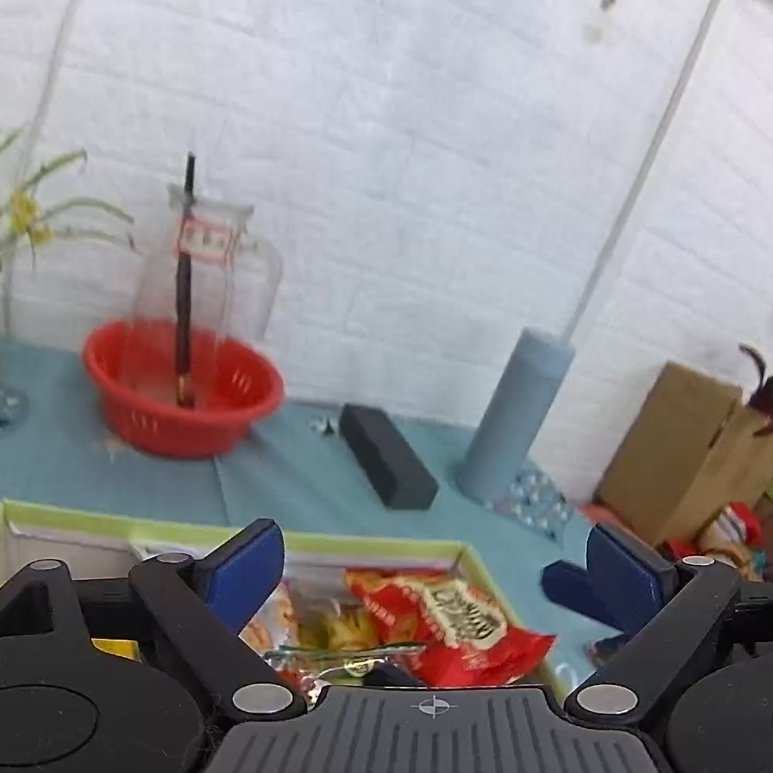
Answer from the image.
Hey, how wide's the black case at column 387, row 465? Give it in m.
Approximately 0.057m.
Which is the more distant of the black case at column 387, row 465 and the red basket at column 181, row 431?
The black case is more distant.
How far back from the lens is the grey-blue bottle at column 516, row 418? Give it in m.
The depth is 0.589m.
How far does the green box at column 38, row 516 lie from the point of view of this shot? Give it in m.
0.235m.
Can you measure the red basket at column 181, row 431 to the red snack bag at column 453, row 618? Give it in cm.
About 27.9cm apart.
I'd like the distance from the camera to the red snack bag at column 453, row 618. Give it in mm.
It's roughly 282mm from the lens.
